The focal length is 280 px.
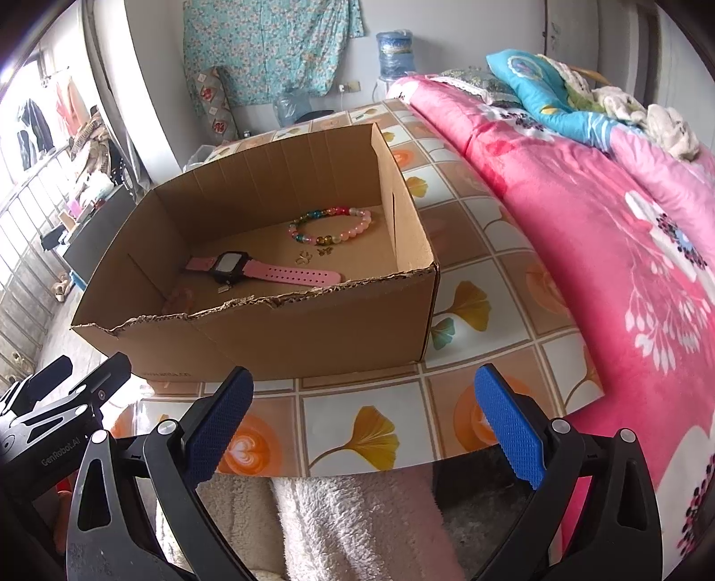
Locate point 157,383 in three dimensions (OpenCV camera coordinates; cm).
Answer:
(-21.9, 9.4, 21.8)

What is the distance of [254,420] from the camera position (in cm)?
19.5

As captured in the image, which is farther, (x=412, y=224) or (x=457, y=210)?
(x=457, y=210)

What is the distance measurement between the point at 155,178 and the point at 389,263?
2.010 metres

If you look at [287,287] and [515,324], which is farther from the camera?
[287,287]

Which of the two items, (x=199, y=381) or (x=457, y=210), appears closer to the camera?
(x=199, y=381)

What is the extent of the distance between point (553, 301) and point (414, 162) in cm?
28.6

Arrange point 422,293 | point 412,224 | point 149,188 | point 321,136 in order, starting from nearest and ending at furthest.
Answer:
point 422,293 < point 412,224 < point 321,136 < point 149,188

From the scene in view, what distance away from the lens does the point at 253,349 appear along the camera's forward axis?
6.45 inches

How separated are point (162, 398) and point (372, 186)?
0.337 m

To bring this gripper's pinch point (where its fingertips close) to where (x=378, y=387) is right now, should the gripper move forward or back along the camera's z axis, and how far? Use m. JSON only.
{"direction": "forward", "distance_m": 0.074}

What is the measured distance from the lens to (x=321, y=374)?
0.686 ft

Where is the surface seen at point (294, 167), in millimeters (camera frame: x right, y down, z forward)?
(-83, -146, 288)

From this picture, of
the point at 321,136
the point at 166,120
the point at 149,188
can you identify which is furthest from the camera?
the point at 149,188

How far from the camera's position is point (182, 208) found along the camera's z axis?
29.8 cm

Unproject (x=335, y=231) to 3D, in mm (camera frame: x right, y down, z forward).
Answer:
(-35, -74, 316)

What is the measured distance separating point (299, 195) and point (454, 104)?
44.5 centimetres

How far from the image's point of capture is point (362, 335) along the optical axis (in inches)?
6.38

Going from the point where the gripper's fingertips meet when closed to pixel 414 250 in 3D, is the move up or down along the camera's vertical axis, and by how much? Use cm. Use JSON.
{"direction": "up", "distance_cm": 6.3}

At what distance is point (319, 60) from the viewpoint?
1.429 metres

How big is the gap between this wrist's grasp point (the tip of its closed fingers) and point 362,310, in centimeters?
3.0

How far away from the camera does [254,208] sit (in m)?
0.321

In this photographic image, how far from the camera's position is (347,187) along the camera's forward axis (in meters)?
0.314

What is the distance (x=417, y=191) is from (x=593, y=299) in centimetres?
24.9

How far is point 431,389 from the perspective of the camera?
0.197 metres

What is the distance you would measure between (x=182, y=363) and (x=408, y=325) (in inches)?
6.90

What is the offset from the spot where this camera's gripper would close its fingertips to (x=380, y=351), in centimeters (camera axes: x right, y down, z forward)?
(0.9, 0.3, 5.4)
